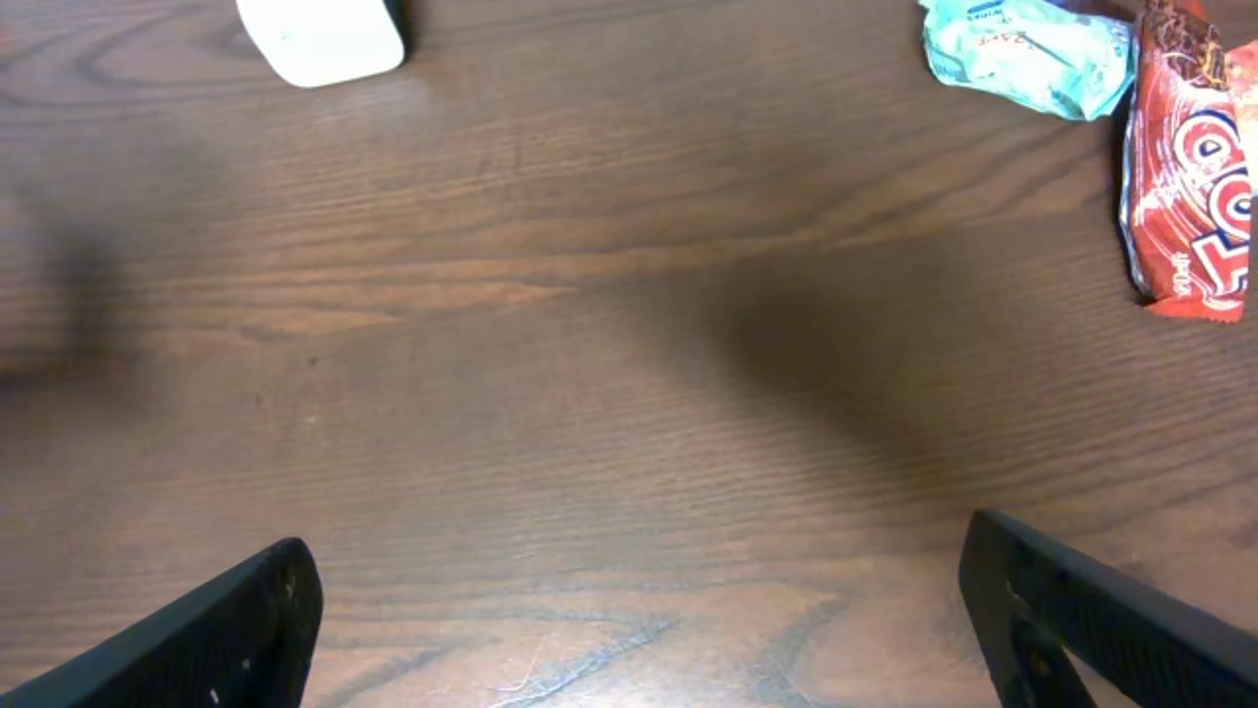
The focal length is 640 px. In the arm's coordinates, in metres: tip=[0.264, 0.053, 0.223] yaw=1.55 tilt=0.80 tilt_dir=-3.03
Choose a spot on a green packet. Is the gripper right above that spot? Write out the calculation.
Green packet: pixel (1032, 52)
Where the gripper would land: (685, 593)
Gap right in the picture ~ 0.196 m
Gap up in the picture ~ 0.275 m
Picture right, in the arm's axes = (cos(yaw), sin(yaw)) = (cos(1.55), sin(1.55)) = (0.021, 1.000)
Picture up, in the arm's axes = (-sin(yaw), cos(yaw)) = (-1.000, 0.021)
Move = gap right * picture right + gap up * picture up = 0.196 * (0.021, 1.000) + 0.275 * (-1.000, 0.021) = (-0.271, 0.202) m
New position = tip + move = (0.264, 0.053) + (-0.271, 0.202) = (-0.007, 0.255) m
Length of the move = sqrt((-0.271)**2 + 0.202**2) = 0.338 m
Lined up (within 0.02 m)? 0.338 >= 0.02, so no
